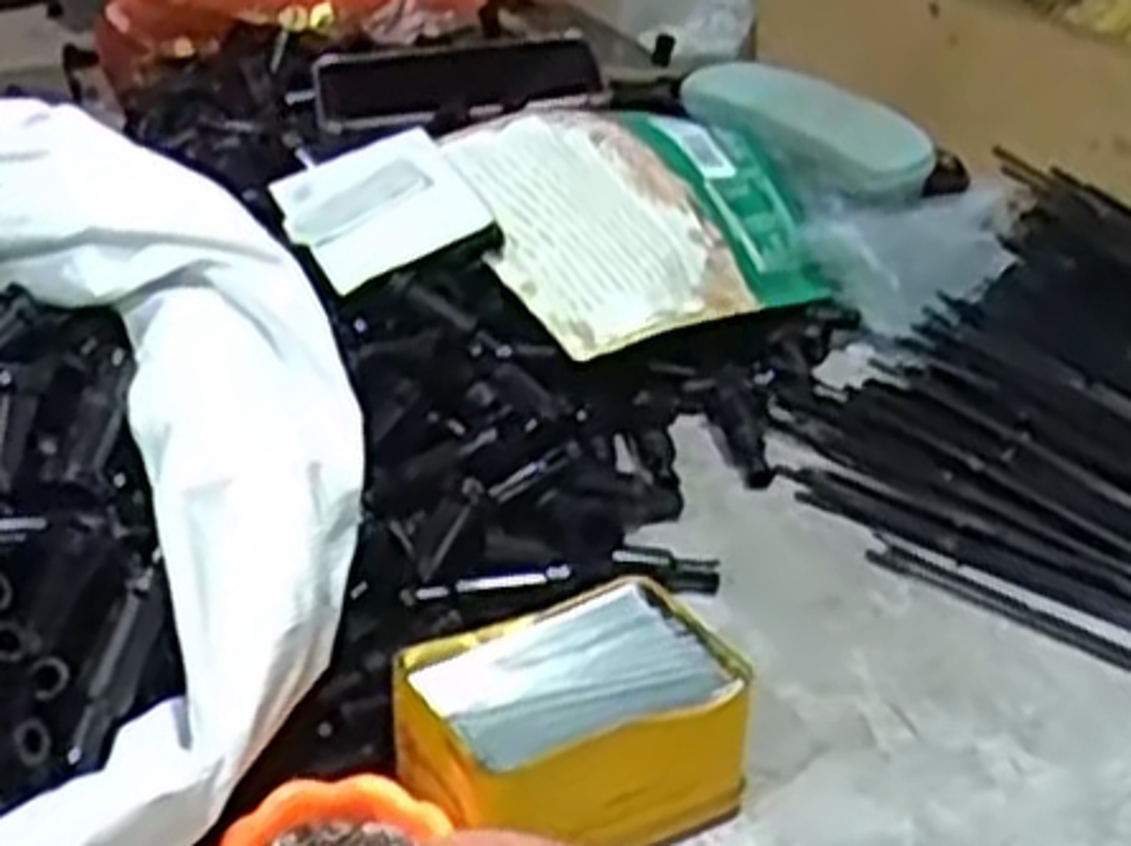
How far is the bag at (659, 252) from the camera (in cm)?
92.1
